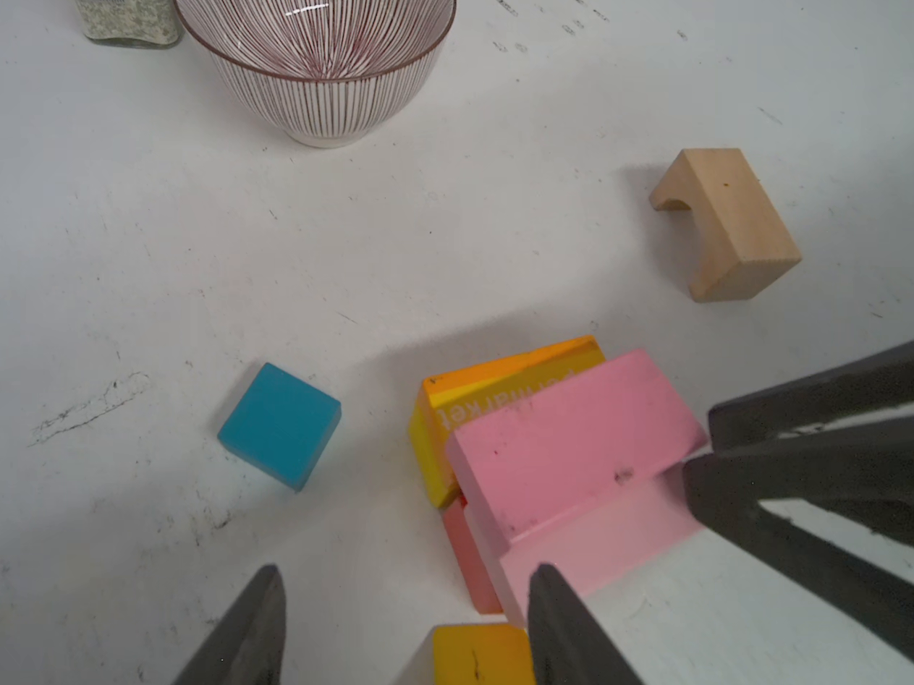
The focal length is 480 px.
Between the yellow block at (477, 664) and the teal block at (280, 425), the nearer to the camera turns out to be the yellow block.
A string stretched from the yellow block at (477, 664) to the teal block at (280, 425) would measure 8.7 cm.
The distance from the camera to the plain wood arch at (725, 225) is 20.1 cm.
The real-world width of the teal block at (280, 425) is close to 3.2 cm.
